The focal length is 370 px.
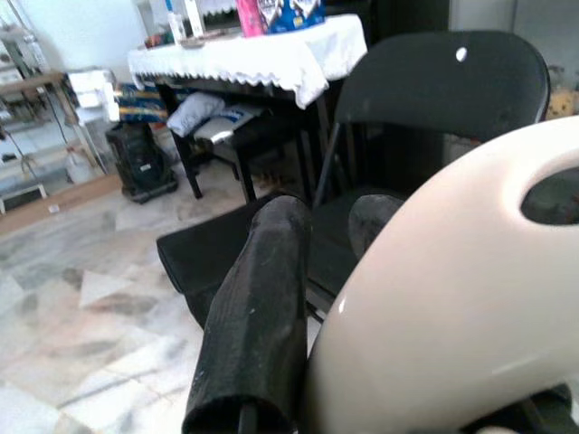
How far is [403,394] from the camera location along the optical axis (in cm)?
6.4

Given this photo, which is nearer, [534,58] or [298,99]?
[534,58]

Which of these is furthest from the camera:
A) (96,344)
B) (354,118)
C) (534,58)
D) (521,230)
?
(96,344)

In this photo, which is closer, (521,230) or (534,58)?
(521,230)

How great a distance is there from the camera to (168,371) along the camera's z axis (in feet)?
3.379

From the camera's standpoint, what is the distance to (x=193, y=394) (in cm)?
7.5

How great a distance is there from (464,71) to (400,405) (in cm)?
71.7

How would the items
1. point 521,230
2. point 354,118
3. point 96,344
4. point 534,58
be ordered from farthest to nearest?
1. point 96,344
2. point 354,118
3. point 534,58
4. point 521,230

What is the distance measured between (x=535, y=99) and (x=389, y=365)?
0.647 metres

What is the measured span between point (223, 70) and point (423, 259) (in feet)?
3.977

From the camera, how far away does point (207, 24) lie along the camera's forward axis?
58.26 inches

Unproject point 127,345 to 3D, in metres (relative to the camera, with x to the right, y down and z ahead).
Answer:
(-0.506, 0.415, 1.134)

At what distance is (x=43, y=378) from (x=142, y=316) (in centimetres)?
30.9

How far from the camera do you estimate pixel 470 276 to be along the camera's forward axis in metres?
0.060

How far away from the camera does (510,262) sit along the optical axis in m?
0.057

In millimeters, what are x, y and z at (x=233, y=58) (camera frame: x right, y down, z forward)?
(-166, -458, 1086)

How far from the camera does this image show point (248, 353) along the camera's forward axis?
76mm

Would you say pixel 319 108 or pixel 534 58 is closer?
pixel 534 58

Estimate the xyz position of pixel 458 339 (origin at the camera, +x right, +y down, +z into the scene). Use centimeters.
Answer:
(2.7, 2.0, 5.9)

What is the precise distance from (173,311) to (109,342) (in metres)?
0.211

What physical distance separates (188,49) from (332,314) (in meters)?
1.430

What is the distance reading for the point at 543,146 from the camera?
0.244 feet

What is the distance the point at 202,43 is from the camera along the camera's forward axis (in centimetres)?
123.2
